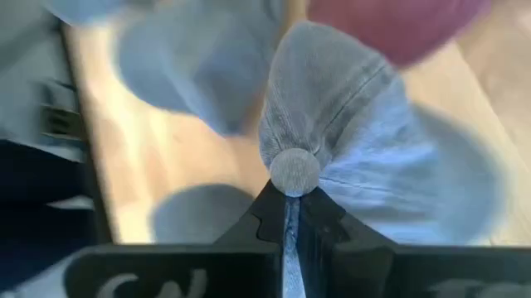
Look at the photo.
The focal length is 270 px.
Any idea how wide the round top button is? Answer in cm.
1.7 cm
